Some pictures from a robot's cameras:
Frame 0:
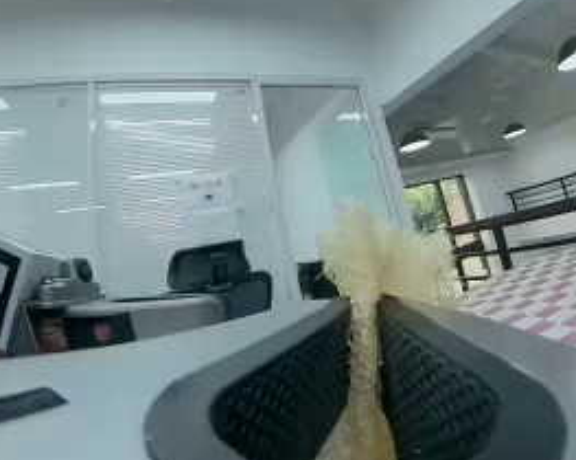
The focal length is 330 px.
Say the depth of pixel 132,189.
It's 2.0 meters away.
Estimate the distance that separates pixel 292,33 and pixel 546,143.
Straight line: 6.9 meters.
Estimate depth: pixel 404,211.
Its depth is about 2.5 meters.
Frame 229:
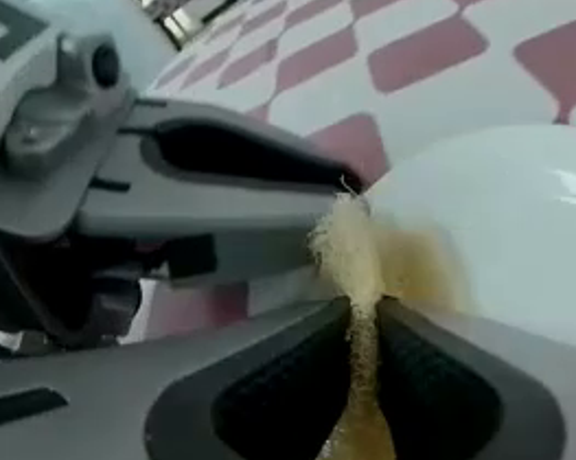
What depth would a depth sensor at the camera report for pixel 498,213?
It's about 0.1 meters away.
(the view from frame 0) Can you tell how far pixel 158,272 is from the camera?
2.0 meters, roughly.
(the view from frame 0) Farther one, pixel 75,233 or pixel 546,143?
I'd go with pixel 546,143.
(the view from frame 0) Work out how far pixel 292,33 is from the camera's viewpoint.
2.4 meters or so.
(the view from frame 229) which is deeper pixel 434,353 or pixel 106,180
The more distant is pixel 106,180.
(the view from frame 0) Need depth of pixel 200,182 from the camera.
Estimated at 2.1 meters.
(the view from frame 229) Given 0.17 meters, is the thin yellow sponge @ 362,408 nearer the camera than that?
Yes
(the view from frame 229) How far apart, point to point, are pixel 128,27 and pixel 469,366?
Straight line: 1.8 meters.
